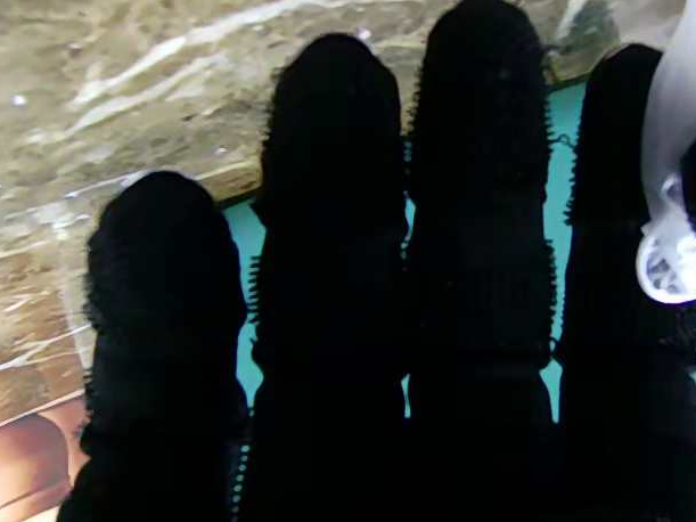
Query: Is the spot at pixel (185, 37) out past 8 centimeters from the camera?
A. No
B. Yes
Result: B. Yes
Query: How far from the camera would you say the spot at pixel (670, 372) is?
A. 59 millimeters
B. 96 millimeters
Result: B. 96 millimeters
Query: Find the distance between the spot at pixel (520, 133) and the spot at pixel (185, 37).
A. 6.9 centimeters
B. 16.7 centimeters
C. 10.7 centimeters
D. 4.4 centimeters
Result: A. 6.9 centimeters
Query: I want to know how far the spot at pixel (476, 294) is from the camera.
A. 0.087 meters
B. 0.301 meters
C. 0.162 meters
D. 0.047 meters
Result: A. 0.087 meters
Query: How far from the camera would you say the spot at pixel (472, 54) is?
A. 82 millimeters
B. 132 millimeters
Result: A. 82 millimeters
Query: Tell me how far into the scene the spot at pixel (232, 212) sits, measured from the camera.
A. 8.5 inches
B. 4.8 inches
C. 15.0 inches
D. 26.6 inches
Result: A. 8.5 inches
